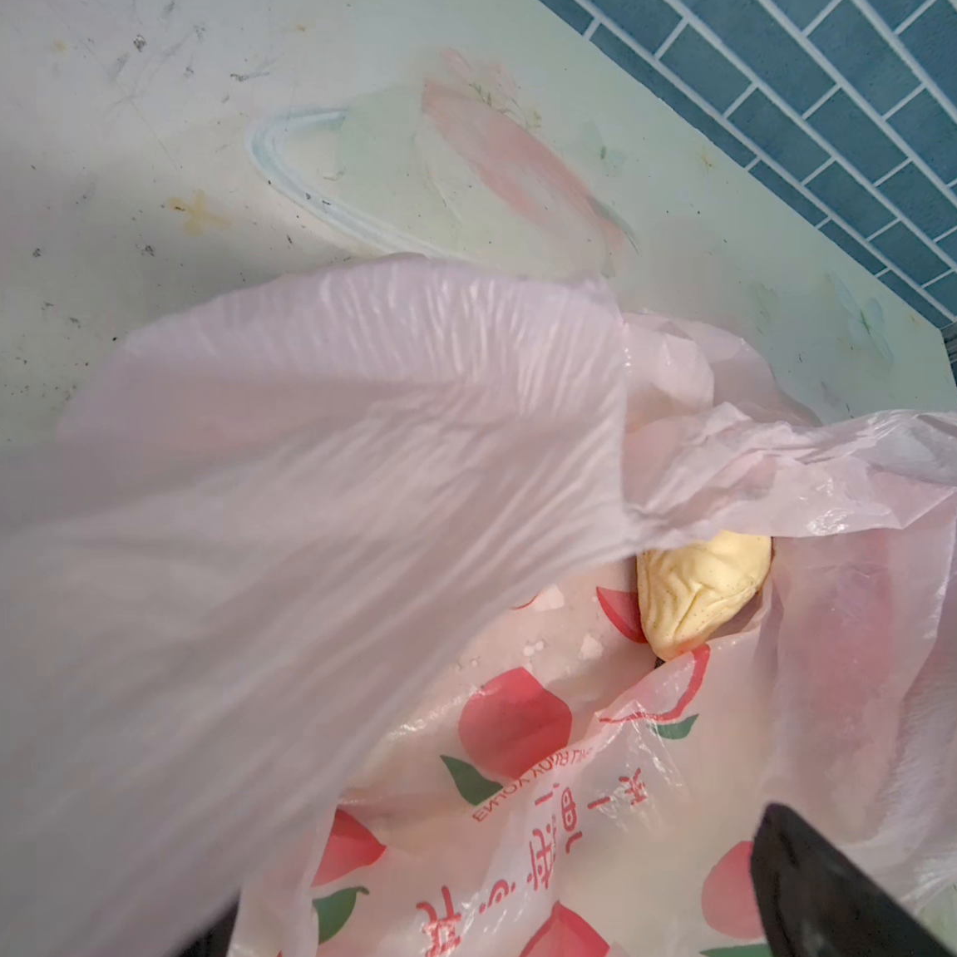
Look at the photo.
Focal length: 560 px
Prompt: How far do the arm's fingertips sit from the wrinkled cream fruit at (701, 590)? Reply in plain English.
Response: The wrinkled cream fruit at (701, 590) is located 176 millimetres from the end effector's fingertips.

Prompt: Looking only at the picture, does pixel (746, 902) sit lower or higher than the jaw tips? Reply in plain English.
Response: In the picture, pixel (746, 902) appears lower than the jaw tips.

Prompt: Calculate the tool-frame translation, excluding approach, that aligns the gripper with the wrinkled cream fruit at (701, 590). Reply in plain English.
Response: In the end effector's frame, pointing the fingers straight at the wrinkled cream fruit at (701, 590) calls for a shift of 93 millimetres right and 51 millimetres down.

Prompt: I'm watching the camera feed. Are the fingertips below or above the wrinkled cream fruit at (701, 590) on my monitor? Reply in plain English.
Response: In the picture, the fingertips are below the wrinkled cream fruit at (701, 590).

